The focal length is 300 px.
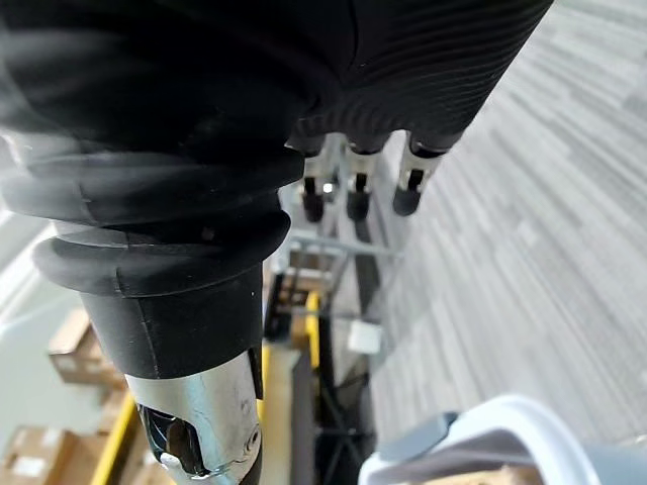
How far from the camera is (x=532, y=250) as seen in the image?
79.3 centimetres

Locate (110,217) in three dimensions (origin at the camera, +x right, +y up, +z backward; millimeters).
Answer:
(-33, 6, -50)

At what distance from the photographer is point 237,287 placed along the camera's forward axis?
7.2cm

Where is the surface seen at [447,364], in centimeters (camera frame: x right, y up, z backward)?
(45.0, -37.5, -103.8)

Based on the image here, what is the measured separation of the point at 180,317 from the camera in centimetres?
6.9

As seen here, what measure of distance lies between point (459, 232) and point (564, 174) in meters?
0.354

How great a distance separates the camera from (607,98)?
0.664m

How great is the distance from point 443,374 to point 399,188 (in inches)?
42.37

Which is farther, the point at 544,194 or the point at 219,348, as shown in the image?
the point at 544,194

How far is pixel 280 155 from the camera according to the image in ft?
0.201

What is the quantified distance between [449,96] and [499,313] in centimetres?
95.2

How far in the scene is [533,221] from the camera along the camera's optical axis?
2.624ft

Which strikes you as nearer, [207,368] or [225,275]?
[225,275]

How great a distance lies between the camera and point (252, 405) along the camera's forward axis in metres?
0.107

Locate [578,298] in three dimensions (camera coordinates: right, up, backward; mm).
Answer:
(577, -98, -665)

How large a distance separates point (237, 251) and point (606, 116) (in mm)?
939

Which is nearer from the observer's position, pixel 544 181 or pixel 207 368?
pixel 207 368

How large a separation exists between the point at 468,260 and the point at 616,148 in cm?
46.0

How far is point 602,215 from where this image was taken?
645 mm

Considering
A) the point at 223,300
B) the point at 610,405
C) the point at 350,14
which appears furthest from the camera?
the point at 610,405

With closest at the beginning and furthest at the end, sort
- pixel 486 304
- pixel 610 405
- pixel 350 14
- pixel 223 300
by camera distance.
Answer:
pixel 350 14 → pixel 223 300 → pixel 610 405 → pixel 486 304

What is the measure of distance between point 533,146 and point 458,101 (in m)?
0.969

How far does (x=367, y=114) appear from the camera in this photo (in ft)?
0.265
